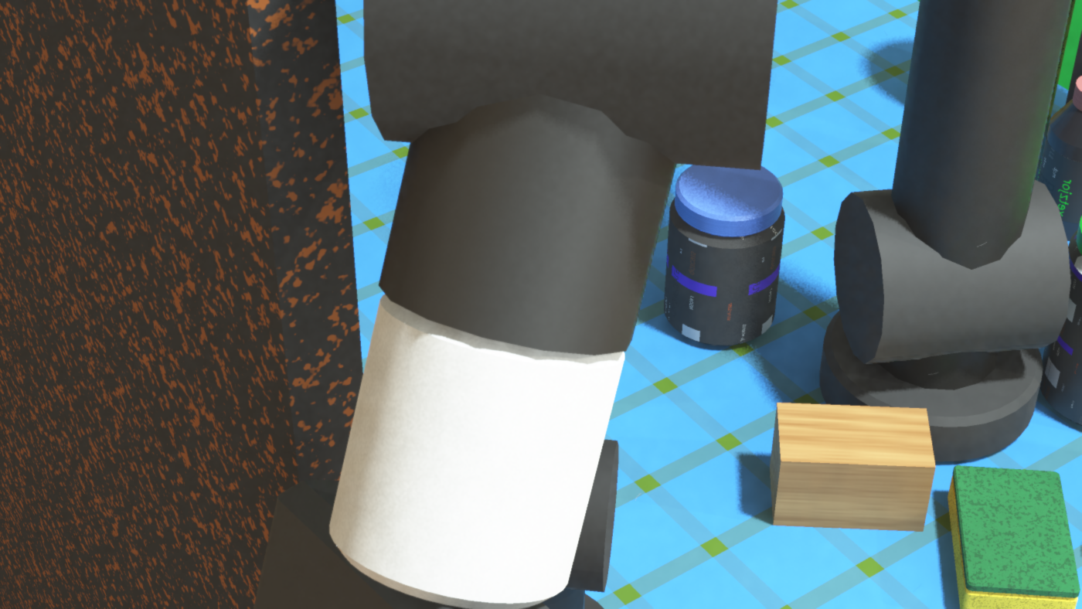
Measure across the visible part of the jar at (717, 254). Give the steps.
Real size ≈ 6.8 cm
Edges: (667, 251), (780, 258)
Size in pixels = √((780 - 667)² + (258 - 251)²) = 113 px
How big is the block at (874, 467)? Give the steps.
Real size ≈ 8.8 cm
Edges: (770, 464), (934, 470)
Size in pixels = √((934 - 770)² + (470 - 464)²) = 164 px
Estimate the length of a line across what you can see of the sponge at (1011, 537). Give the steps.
Real size ≈ 6.2 cm
Edges: (952, 544), (1068, 531)
Size in pixels = √((1068 - 952)² + (544 - 531)²) = 117 px
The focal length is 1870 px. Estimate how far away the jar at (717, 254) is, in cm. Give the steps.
Depth = focal length × real size / size in pixels = 1870 × 6.8 / 113 = 112.5 cm
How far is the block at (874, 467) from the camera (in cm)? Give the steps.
Depth = focal length × real size / size in pixels = 1870 × 8.8 / 164 = 100.3 cm
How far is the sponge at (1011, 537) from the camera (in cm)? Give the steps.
Depth = focal length × real size / size in pixels = 1870 × 6.2 / 117 = 99.1 cm
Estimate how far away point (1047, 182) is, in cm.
122.4
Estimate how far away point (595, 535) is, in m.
0.826
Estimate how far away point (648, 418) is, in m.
1.101
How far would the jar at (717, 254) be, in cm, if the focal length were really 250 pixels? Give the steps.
Depth = focal length × real size / size in pixels = 250 × 6.8 / 113 = 15.0 cm
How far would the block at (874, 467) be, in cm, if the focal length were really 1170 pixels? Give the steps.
Depth = focal length × real size / size in pixels = 1170 × 8.8 / 164 = 62.8 cm
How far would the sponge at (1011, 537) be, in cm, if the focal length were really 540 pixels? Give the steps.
Depth = focal length × real size / size in pixels = 540 × 6.2 / 117 = 28.6 cm
